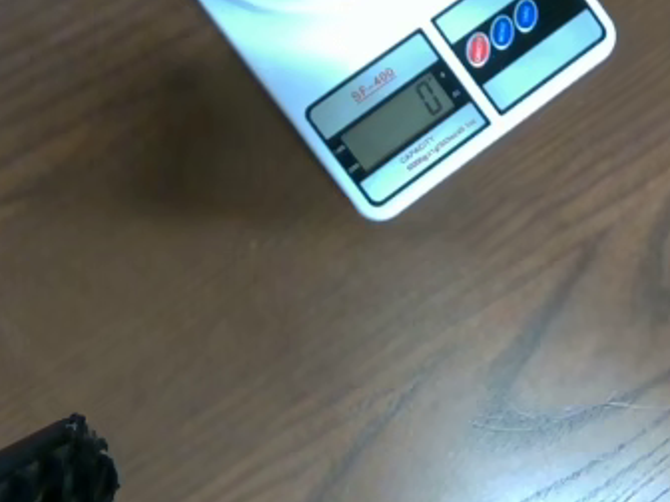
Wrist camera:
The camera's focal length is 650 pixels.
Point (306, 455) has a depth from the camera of 29.9 cm.
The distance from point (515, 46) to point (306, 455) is 21.2 cm.
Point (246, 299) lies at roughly 30.9 cm from the camera.
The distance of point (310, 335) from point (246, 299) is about 3.4 cm.
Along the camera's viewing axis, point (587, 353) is 29.2 cm out.
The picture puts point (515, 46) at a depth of 29.3 cm.
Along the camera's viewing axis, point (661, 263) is 29.3 cm out.
